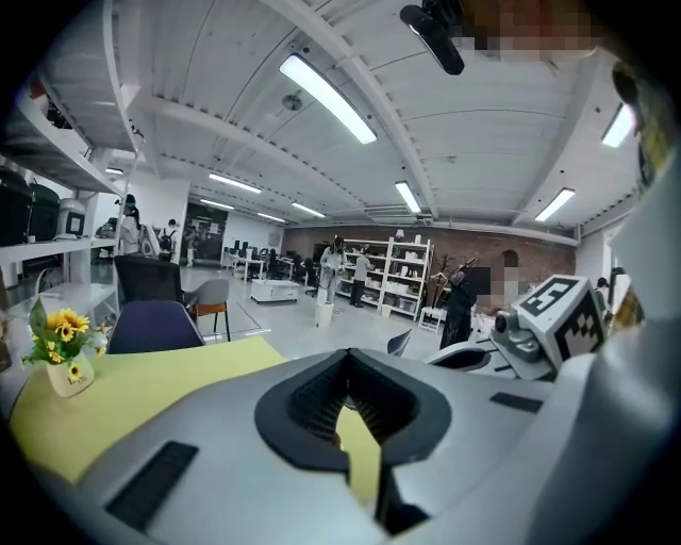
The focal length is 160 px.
From where this photo was taken, how far away is the spot at column 273, row 157 (feet)? Roughly is fine. Reply in plain English.
The range from the camera to the spot at column 273, row 157 is 8 feet.
Quick one: depth of the spot at column 283, row 169 (feet)? Roughly is fine. Reply in plain English.
Along the camera's viewing axis, the spot at column 283, row 169 is 10 feet out.
Please determine whether the spot at column 460, row 353 is closer to the camera than the spot at column 269, row 314.
yes
Compare the spot at column 201, row 324 with the spot at column 234, row 154: which one is closer to the camera? Reply in plain English.
In the comparison between the spot at column 201, row 324 and the spot at column 234, row 154, the closer to the camera is the spot at column 201, row 324.
Estimate the camera's range to the spot at column 231, row 301. Give it in feet. Roughly is fine. Reply in plain English.
The camera depth at the spot at column 231, row 301 is 9 feet.
